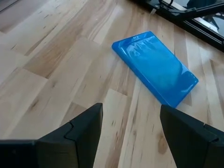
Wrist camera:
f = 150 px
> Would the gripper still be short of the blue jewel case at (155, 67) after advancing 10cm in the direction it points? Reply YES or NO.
YES.
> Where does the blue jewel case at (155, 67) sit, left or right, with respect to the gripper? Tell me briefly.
Confirmed: right.
